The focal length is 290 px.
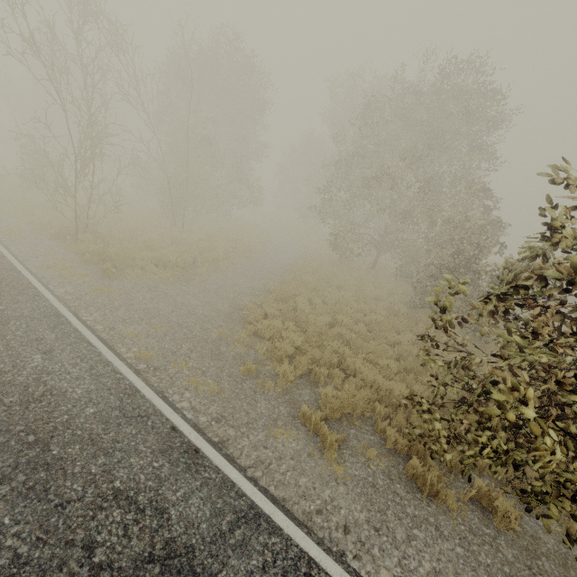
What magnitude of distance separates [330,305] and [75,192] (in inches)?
470

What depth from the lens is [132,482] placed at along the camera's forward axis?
379 centimetres

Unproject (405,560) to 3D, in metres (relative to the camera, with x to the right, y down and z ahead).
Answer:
(1.56, 3.64, 3.86)

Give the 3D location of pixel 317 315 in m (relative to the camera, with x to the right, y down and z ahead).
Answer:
(1.15, 1.04, 11.31)

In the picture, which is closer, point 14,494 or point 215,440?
point 14,494

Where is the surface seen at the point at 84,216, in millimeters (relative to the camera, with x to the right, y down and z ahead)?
(-9329, -3274, 13180)

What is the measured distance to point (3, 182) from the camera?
66.5ft

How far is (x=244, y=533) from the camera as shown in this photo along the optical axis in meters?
3.57

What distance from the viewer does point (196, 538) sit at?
338 cm

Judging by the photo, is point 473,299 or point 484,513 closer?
point 484,513

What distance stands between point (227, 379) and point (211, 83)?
2366cm

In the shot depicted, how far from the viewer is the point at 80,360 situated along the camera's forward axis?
5727 millimetres

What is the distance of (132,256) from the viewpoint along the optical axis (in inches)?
496

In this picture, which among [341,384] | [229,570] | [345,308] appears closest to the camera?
[229,570]

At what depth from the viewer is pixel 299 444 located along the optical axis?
523 cm

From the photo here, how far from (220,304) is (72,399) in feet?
19.7

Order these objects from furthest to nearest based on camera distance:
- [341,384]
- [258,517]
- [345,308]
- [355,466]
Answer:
[345,308], [341,384], [355,466], [258,517]

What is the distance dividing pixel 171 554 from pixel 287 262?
16.3 m

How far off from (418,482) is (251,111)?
1097 inches

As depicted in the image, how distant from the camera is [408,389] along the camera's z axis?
7.32 m

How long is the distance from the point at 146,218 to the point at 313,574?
20.9 m

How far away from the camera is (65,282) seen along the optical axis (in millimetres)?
9023
